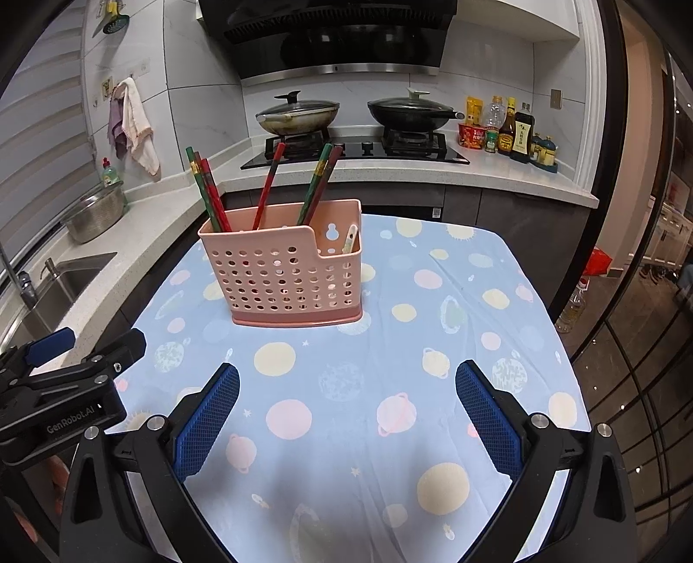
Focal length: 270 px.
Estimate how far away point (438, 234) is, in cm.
49.4
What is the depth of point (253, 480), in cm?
19.9
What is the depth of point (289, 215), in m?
0.314
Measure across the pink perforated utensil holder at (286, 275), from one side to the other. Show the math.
True size ≈ 15.7 cm
Edge pixels: (278, 205), (286, 327)
Size in pixels = √((286 - 278)² + (327 - 205)²) = 122 px
